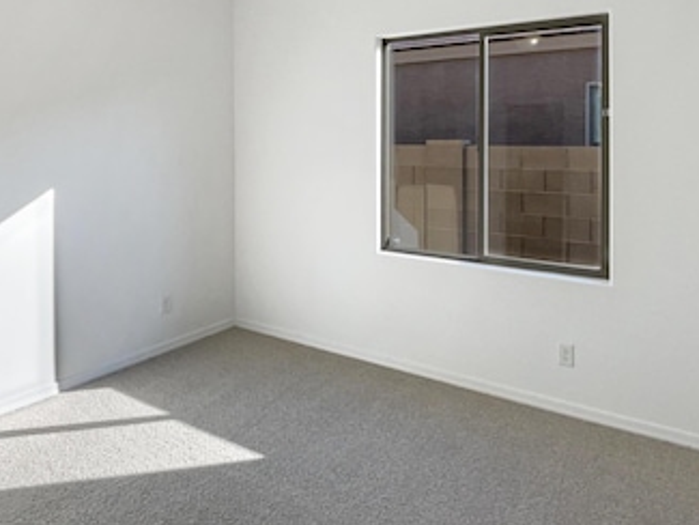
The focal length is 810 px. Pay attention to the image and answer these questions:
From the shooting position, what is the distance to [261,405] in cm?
427

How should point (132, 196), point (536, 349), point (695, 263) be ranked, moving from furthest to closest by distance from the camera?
point (132, 196) > point (536, 349) > point (695, 263)

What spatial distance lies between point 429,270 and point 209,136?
1.88 meters

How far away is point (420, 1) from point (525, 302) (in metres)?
1.81

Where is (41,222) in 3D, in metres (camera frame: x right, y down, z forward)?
(-1.64, -0.20, 4.42)

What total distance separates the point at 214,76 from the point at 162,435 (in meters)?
2.72

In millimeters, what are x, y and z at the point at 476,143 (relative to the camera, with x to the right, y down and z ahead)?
(734, -675, 4704)

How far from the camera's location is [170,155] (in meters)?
5.29

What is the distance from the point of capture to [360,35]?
198 inches

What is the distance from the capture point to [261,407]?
4.23 meters

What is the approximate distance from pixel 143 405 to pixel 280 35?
2.61 m

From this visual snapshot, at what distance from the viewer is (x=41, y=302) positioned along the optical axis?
4.45m

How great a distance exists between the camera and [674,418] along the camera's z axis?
369 cm

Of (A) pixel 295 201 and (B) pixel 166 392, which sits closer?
(B) pixel 166 392

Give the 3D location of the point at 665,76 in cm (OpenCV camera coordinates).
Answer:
(142, -83, 367)

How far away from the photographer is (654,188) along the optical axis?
3.72 m

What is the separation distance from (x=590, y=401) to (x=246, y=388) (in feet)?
6.20

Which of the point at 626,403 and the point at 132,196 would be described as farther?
the point at 132,196

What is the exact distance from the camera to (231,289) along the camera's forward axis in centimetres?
590

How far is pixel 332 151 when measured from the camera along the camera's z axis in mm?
5232

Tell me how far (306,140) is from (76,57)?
1482 millimetres

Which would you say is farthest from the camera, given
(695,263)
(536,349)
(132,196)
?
(132,196)

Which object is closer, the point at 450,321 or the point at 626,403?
the point at 626,403
